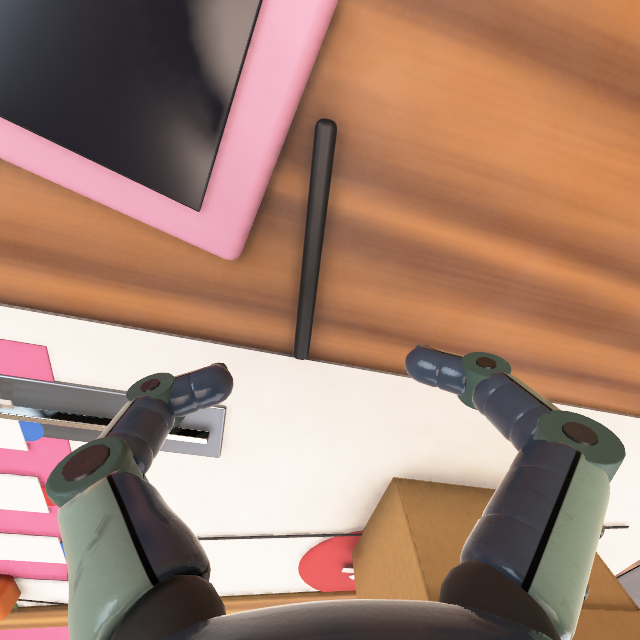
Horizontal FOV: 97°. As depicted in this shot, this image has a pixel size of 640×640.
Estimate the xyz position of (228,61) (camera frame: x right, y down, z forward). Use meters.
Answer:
(-0.038, -0.106, 0.116)

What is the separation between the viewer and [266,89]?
0.401 ft

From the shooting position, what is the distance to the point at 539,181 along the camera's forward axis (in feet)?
0.514

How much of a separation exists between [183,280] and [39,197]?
0.265ft

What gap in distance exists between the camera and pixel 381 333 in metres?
0.199

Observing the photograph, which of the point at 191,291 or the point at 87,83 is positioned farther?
the point at 191,291

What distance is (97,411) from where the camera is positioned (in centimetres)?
21.2

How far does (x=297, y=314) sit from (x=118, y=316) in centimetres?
11.8

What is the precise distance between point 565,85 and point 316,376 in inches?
8.25

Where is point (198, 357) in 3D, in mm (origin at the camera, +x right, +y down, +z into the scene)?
(-84, 26, 196)

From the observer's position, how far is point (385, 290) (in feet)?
0.602

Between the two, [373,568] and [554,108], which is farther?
[373,568]

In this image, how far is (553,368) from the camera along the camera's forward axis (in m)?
0.220

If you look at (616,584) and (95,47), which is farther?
(616,584)

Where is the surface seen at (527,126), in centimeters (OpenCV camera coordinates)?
(10.6, -9.9, 14.4)

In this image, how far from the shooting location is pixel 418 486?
0.265 meters

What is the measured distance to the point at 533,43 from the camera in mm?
129

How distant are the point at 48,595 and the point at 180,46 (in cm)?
57.5

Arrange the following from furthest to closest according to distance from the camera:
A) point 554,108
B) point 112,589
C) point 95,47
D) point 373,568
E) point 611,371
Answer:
point 373,568 → point 611,371 → point 554,108 → point 95,47 → point 112,589

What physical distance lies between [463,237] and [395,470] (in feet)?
0.696

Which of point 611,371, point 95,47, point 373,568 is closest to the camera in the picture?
point 95,47

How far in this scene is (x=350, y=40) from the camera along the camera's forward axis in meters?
0.126

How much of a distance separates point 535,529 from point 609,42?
8.24 inches
